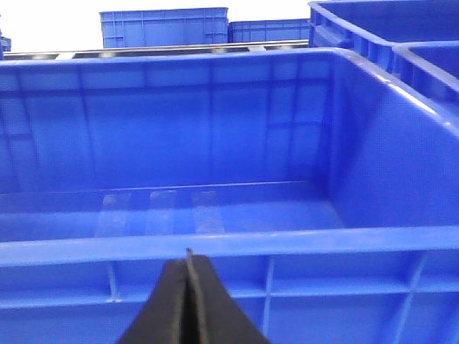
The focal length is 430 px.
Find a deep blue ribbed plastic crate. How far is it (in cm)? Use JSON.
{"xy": [195, 25], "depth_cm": 121.0}
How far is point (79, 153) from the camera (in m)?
0.476
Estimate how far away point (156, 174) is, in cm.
49.0
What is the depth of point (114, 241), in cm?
17.2
